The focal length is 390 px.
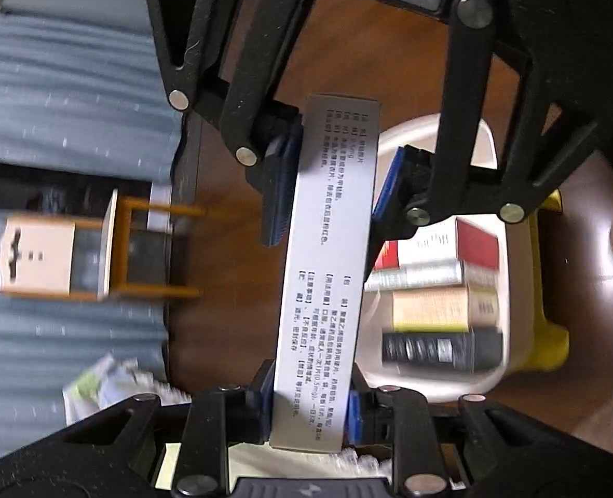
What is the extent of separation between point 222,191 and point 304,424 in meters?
1.47

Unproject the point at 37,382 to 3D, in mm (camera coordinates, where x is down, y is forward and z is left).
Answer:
(617, 1479, 1321)

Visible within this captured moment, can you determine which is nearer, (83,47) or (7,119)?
(7,119)

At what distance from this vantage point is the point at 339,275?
0.12 m

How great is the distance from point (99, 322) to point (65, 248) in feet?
1.30

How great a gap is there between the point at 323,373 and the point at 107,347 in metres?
1.89

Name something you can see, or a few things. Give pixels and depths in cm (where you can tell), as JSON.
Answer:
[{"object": "white bin", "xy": [507, 305]}, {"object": "long grey-white medicine box", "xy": [327, 264], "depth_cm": 11.8}]

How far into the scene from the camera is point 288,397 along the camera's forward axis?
0.402ft

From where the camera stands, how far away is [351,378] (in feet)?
0.40

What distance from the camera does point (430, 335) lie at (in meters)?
0.38

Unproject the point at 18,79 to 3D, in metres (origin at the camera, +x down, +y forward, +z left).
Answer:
(-0.934, 1.481, 1.507)

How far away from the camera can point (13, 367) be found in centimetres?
142.5

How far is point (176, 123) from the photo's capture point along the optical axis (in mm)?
2024

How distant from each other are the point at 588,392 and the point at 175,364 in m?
1.77

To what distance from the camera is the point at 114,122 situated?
181.7 centimetres

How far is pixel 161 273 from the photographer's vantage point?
6.270 ft

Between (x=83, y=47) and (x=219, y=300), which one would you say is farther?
(x=83, y=47)
